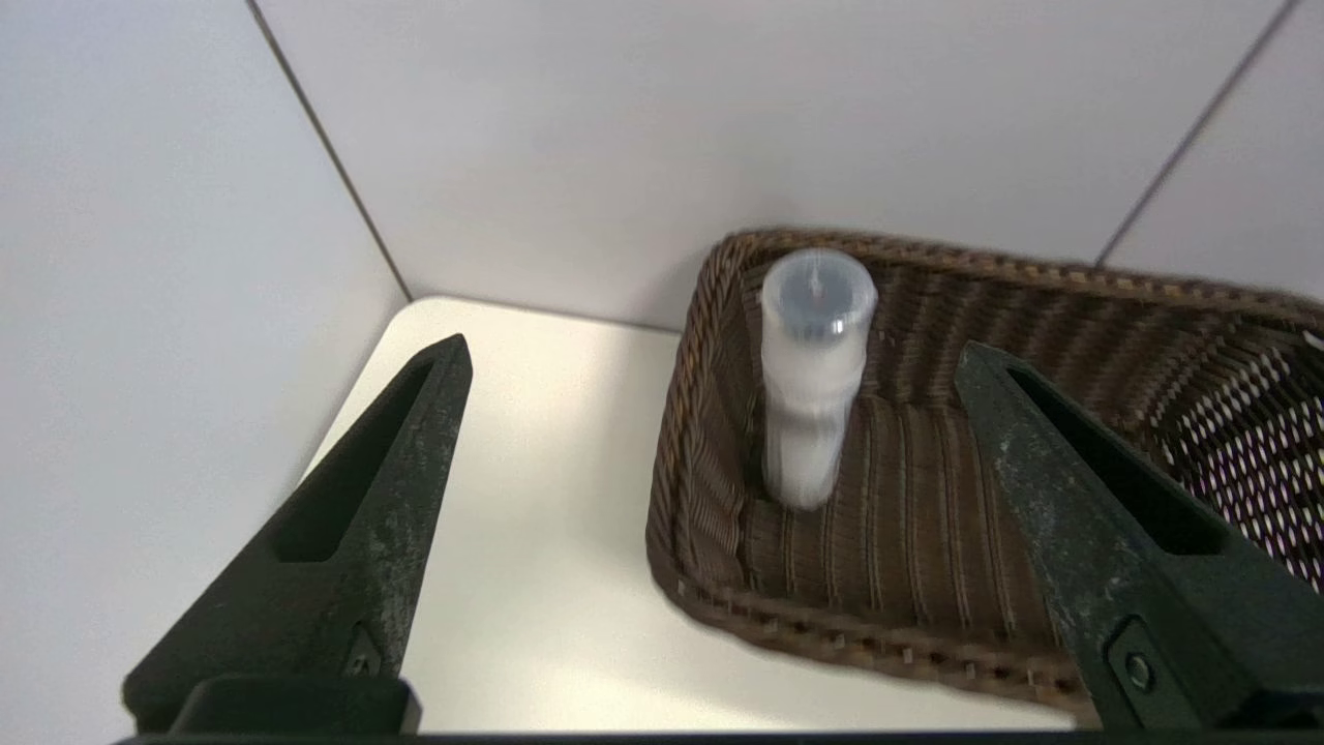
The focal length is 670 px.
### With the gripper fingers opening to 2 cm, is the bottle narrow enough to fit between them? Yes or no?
no

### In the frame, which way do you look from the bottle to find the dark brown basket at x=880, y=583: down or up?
down

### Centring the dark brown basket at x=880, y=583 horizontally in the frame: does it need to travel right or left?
left

